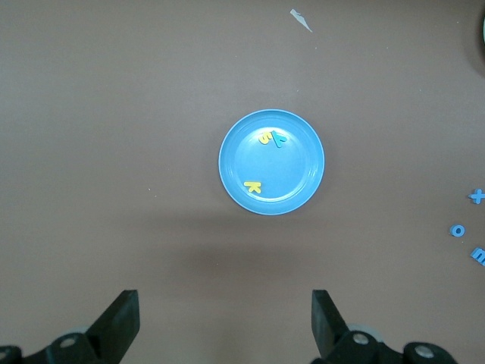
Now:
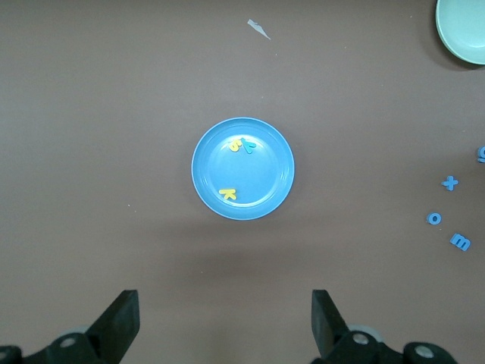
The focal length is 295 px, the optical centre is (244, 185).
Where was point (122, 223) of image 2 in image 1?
[140, 207]
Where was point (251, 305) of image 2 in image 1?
[264, 302]
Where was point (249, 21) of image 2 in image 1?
[292, 11]
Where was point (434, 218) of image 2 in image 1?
[458, 230]
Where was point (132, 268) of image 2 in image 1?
[146, 254]
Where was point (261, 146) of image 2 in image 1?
[291, 141]
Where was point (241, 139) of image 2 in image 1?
[272, 132]
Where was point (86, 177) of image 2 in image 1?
[108, 156]
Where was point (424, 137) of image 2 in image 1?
[457, 147]
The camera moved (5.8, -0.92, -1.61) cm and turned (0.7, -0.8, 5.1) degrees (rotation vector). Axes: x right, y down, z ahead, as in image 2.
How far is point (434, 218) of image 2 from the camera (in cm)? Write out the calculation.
Match in image 1: (458, 230)
Lens distortion: small
Without the rotation = (458, 230) rotated by (-0.7, 0.8, -5.1) degrees = (468, 215)
Disparity in x = 468 - 434 = 34 px
Pixels from centre = 468 - 244 = 224 px
Depth = (focal length × move right - pixels from centre × move ahead) / disparity = (295 × 5.8 - 224 × (-1.61)) / 34 = (1711 - (-360.64)) / 34 = 2071.64 / 34 = 60.9 cm
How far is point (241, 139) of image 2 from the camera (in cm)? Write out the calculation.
Match in image 1: (272, 132)
Lens distortion: small
Without the rotation = (272, 132) rotated by (-0.7, 0.8, -5.1) degrees = (271, 133)
Disparity in x = 271 - 241 = 30 px
Pixels from centre = 271 - 244 = 27 px
Depth = (focal length × move right - pixels from centre × move ahead) / disparity = (295 × 5.8 - 27 × (-1.61)) / 30 = (1711 - (-43.47)) / 30 = 1754.47 / 30 = 58.5 cm
